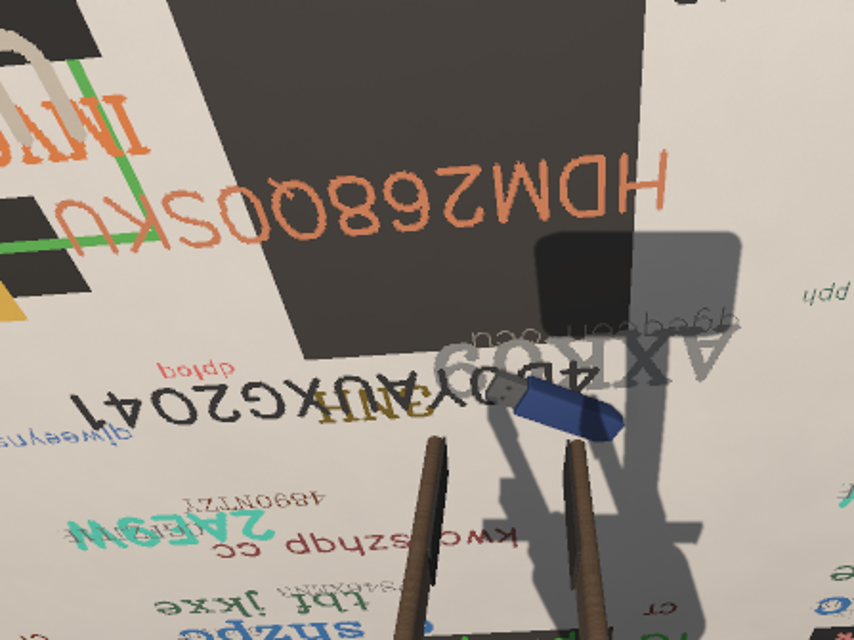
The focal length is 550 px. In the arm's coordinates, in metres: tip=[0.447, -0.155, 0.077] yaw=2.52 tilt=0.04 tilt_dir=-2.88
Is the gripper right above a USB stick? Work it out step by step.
USB stick: at (556, 405)
Where the gripper would land: (505, 331)
Gap right in the picture ≈ 0.019 m
Gap up in the picture ≈ -0.027 m
Picture right, in the arm's axes = (cos(yaw), sin(yaw)) = (cos(2.52), sin(2.52)) = (-0.813, 0.582)
Picture up, in the arm's axes = (-sin(yaw), cos(yaw)) = (-0.582, -0.813)
Move = gap right × picture right + gap up × picture up = 0.019 × (-0.813, 0.582) + (-0.027) × (-0.582, -0.813) = (0.000, 0.033) m
New position = tip + move = (0.447, -0.155) + (0.000, 0.033) = (0.447, -0.122) m
Length of the move = √(0.000² + 0.033²) = 0.033 m
Lined up (within 0.02 m)? 0.033 ≥ 0.02, so no
